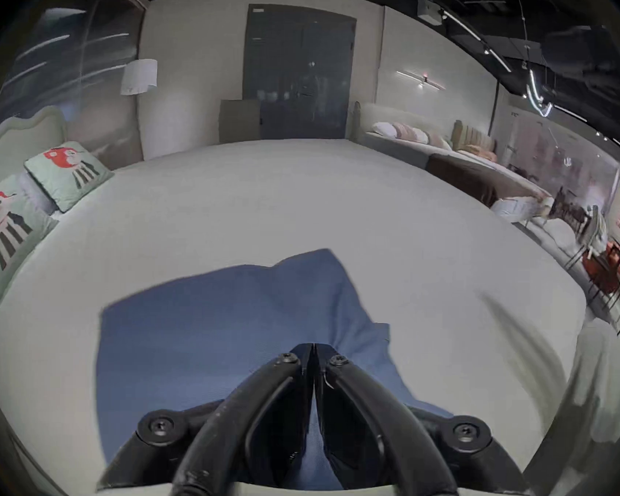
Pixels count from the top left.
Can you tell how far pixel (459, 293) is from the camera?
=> ~20.7 cm
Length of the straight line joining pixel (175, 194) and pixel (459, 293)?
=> ~56.1 cm
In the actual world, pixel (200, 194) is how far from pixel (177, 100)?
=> ~251.9 cm
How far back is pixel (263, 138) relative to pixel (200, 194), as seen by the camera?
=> ~206.2 cm
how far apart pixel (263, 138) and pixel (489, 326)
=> ~288.3 cm
